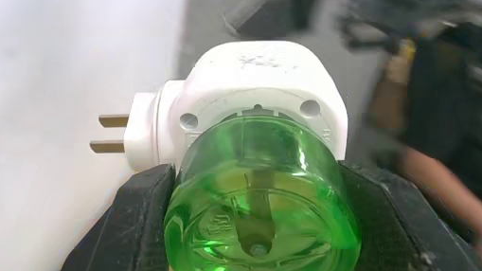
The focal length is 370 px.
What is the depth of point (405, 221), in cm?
6.6
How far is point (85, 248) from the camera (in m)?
0.07
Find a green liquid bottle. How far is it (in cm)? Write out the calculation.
Position in the image: (261, 235)
Endpoints: (167, 214), (352, 214)
Size in the image = 352 − 167 = 185 px
Actual size ≈ 4.0 cm
Depth = focal length × actual size ÷ size in the image = 370 × 4.0 ÷ 185 = 8.0 cm
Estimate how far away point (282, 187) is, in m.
0.08
